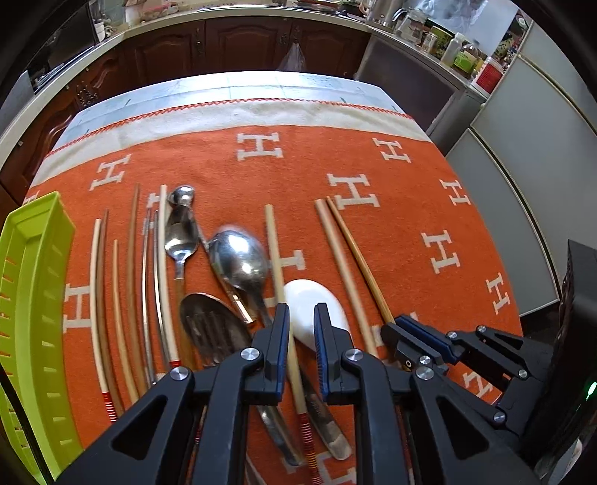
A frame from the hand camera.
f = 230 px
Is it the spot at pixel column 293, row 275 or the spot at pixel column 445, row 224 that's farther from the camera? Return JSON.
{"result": "spot at pixel column 445, row 224"}
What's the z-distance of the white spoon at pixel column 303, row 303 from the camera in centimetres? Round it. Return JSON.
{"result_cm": 15}
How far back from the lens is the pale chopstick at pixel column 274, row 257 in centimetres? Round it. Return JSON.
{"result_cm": 17}
